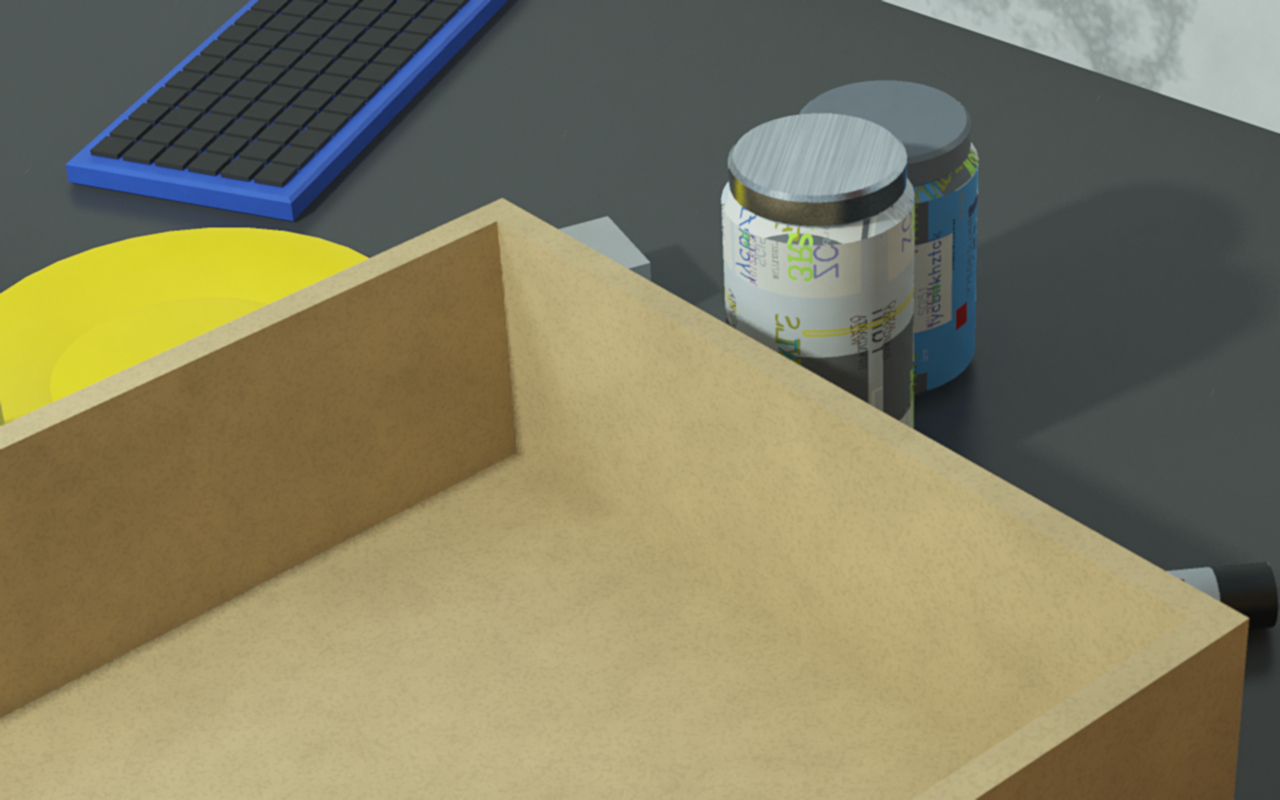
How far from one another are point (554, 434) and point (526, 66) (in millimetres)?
396

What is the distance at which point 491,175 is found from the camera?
1.515m

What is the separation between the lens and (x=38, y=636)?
3.811ft

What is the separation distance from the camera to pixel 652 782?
111.5cm

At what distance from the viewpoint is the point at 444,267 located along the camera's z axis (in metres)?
1.227

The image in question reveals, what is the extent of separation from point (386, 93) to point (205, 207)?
125 millimetres

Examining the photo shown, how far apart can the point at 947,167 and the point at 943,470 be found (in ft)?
0.770

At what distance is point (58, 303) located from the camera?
1408 mm

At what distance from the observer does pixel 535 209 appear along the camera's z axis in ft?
4.868

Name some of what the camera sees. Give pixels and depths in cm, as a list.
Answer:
- keyboard [278,102]: 155.6 cm

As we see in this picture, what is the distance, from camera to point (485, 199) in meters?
1.495

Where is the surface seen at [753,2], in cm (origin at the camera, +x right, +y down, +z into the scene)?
(6.3, -22.2, 166.6)

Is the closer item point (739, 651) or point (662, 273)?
point (739, 651)

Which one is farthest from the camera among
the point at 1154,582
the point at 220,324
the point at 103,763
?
the point at 220,324

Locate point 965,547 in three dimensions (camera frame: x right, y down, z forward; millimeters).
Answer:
(118, 53, 1076)

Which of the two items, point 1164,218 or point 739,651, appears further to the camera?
point 1164,218

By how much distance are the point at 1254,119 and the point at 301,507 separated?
1.873ft

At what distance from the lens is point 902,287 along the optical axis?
1.215m
